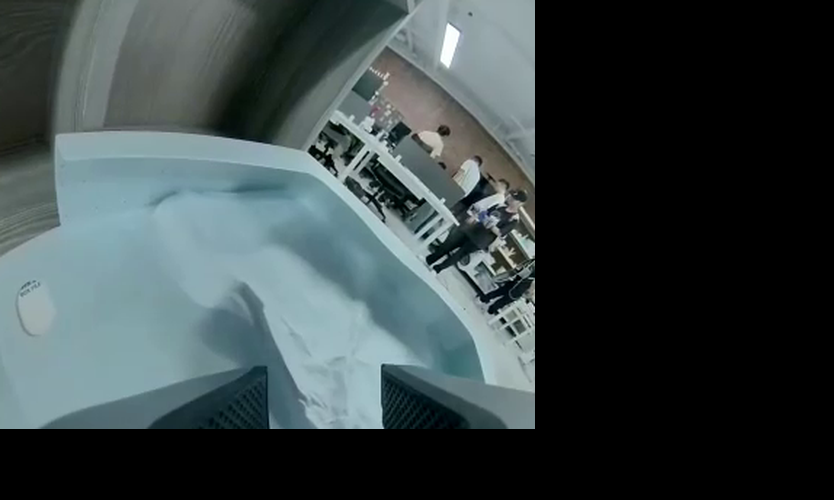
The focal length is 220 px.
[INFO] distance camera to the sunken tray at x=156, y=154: 12 cm.
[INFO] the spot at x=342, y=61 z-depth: 25 cm.
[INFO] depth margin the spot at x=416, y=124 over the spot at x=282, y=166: 376 cm.
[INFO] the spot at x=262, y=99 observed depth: 33 cm.
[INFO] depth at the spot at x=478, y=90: 275 cm.
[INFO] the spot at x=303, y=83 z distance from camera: 29 cm.
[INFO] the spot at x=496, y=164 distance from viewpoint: 312 cm.
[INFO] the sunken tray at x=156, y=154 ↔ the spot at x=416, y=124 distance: 532 cm.
